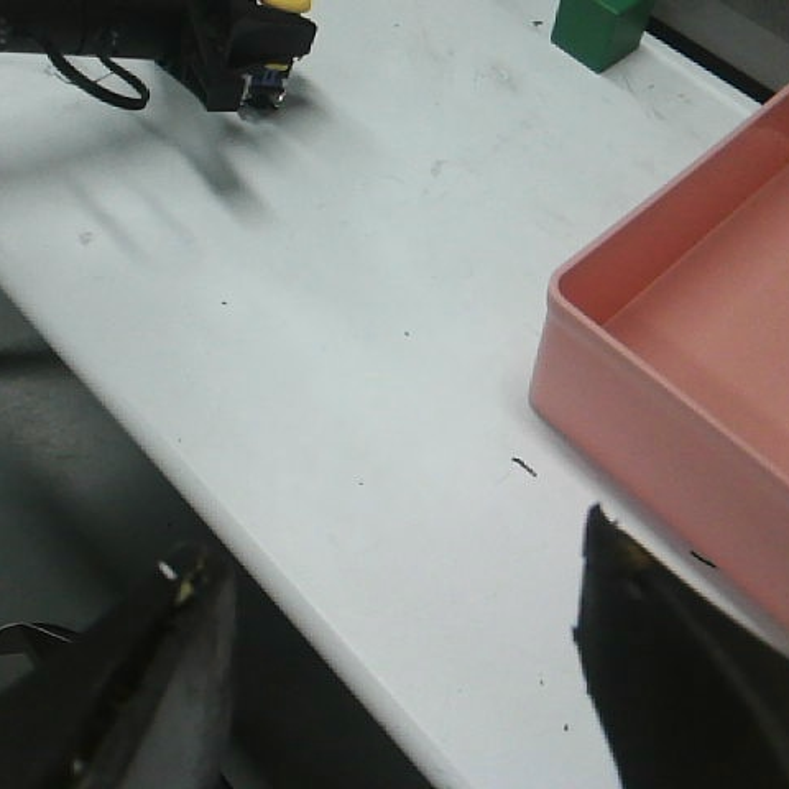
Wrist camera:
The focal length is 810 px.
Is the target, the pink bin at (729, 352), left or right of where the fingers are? Measured against the claw, the pink bin at (729, 352) lies right.
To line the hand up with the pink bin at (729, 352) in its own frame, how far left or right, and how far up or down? In the end effector's frame, pointing the fingers straight at the pink bin at (729, 352) calls for a shift of 7.5 inches to the right and 3.1 inches down.
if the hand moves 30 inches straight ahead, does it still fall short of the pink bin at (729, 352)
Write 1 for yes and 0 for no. 0
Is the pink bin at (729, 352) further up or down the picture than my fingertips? In the picture, the pink bin at (729, 352) appears further up.
